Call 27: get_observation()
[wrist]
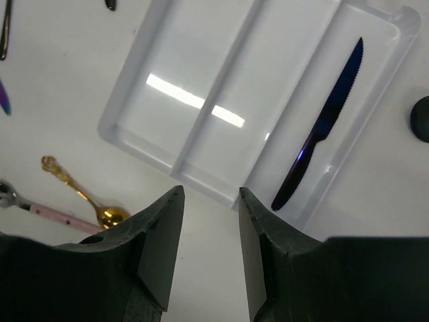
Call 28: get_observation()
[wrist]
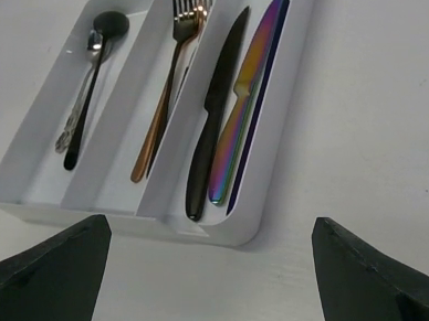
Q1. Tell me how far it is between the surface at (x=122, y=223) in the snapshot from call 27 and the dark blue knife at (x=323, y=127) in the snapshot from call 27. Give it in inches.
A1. around 10.4 inches

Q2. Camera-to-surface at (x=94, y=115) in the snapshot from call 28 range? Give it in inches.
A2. around 17.2 inches

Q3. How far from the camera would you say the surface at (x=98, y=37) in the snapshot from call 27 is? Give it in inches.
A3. around 13.1 inches

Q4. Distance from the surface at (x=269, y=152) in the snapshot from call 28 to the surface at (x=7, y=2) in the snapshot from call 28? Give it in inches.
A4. around 24.2 inches

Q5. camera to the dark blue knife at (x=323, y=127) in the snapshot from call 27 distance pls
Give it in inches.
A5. around 11.8 inches

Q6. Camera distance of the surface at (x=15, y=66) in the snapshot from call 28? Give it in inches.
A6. around 23.1 inches

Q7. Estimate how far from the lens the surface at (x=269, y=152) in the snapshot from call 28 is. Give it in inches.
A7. around 12.0 inches

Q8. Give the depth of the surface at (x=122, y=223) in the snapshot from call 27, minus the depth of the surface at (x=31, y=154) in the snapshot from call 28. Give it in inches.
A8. -13.4 inches

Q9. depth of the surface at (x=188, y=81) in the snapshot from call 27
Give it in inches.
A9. around 12.6 inches

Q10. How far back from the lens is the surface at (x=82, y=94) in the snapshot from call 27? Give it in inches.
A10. around 13.5 inches

